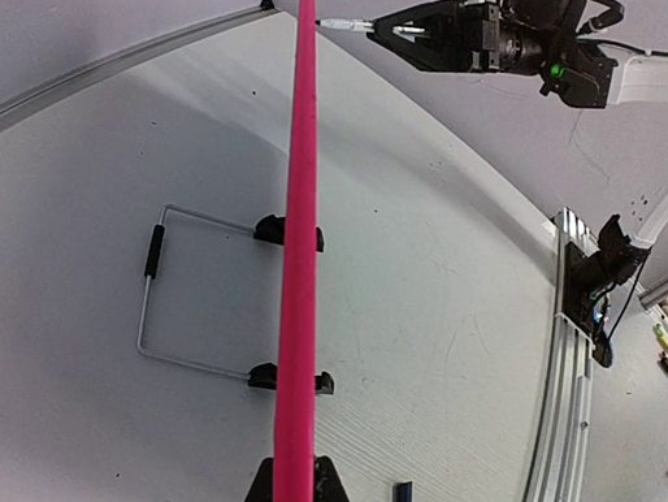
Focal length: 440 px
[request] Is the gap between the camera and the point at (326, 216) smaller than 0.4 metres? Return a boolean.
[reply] False
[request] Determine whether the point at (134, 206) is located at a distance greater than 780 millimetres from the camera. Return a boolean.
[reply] False
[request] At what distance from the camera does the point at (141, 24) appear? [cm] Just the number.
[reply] 54.2
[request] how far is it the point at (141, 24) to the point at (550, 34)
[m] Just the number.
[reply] 0.537
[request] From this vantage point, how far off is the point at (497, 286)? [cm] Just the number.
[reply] 60.5
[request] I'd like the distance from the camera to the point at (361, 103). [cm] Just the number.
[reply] 71.1
